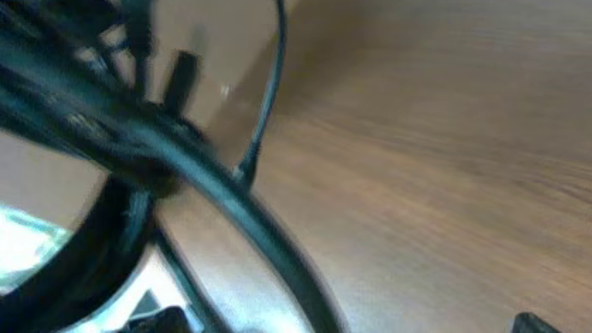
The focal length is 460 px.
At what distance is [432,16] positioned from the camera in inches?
27.00

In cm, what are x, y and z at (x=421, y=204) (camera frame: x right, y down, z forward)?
(14.5, 4.4, 51.5)

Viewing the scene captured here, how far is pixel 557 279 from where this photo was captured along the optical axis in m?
0.37

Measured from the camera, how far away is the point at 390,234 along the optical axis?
20.67 inches

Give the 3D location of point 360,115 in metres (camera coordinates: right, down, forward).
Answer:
(0.098, -0.076, 0.681)

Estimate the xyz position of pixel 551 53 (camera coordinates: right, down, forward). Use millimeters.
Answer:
(295, -131, 496)

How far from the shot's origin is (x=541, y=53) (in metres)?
0.51

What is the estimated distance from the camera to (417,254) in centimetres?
48.6

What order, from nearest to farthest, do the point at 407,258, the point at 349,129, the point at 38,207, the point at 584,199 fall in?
the point at 584,199 < the point at 407,258 < the point at 349,129 < the point at 38,207

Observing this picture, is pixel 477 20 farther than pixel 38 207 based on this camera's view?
No

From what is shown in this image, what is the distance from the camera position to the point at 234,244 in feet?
2.40

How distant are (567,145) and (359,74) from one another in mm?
375

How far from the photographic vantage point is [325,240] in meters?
0.59

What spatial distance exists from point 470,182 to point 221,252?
416 millimetres

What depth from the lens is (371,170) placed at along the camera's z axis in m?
0.60

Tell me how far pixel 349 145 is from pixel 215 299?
0.975 feet

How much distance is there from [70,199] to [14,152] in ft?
0.41

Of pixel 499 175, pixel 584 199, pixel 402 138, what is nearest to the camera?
pixel 584 199

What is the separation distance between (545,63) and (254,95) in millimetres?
588

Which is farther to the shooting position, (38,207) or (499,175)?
(38,207)

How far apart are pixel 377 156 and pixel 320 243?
137mm

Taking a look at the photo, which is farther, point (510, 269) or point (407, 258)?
point (407, 258)

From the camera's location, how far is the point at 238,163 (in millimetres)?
847
